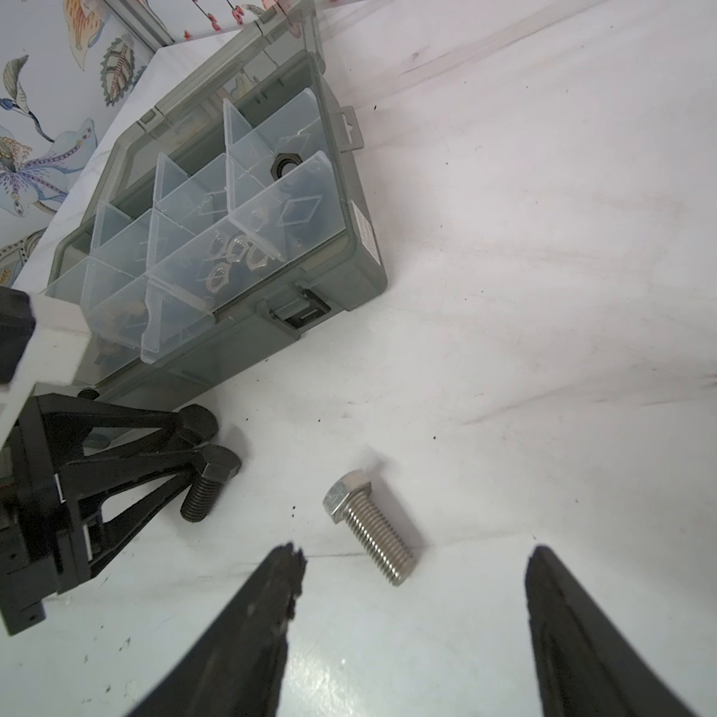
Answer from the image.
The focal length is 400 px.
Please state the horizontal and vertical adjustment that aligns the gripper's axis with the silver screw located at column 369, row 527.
Left: 1.5 cm, then down: 7.0 cm.
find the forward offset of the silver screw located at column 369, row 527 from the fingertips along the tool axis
6.8 cm.
